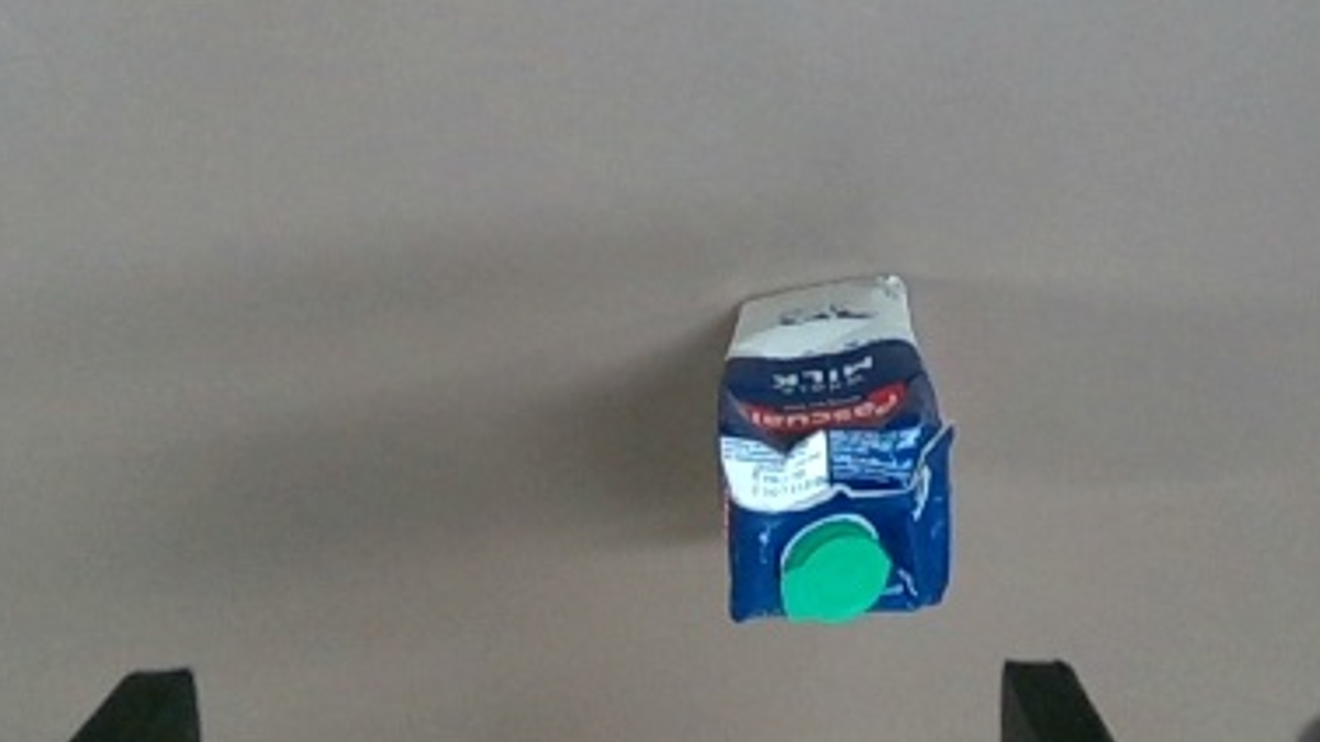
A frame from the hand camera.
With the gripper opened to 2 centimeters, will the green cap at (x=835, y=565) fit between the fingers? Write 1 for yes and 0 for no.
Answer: 0
